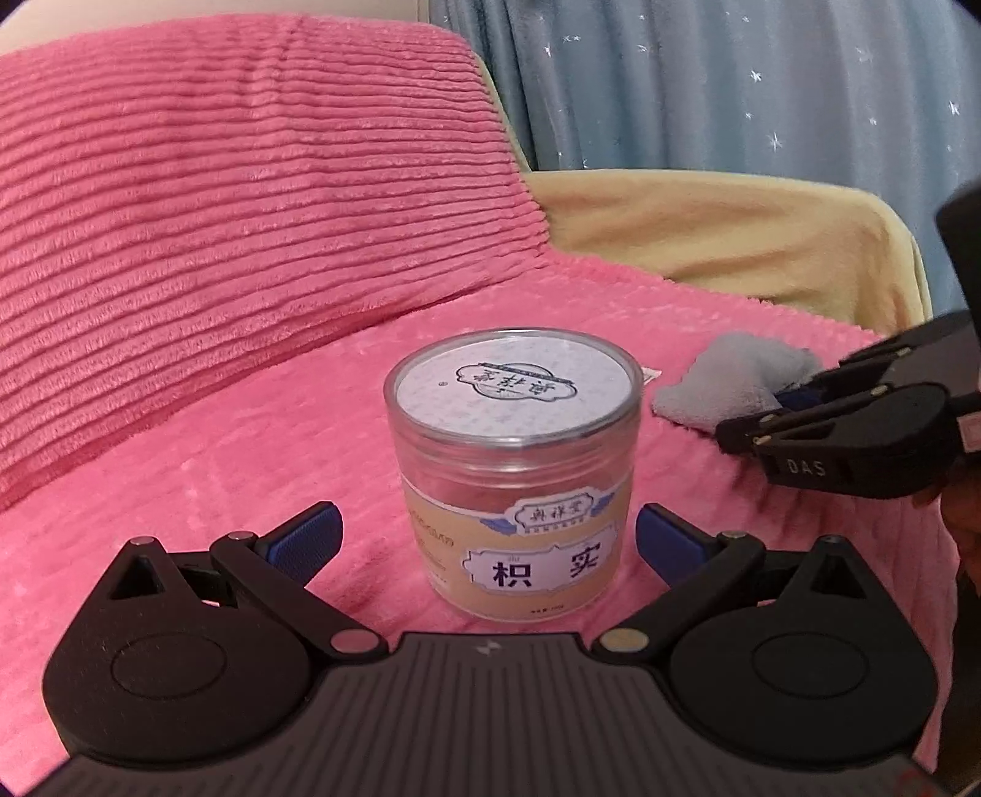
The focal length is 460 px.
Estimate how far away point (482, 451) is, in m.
0.12
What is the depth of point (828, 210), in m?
0.38
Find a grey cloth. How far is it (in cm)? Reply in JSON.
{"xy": [737, 377], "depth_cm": 23.1}
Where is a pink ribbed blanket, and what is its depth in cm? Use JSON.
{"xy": [222, 197], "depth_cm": 32.6}
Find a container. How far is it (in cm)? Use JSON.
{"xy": [515, 427], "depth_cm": 12.6}
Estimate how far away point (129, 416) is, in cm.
28.8
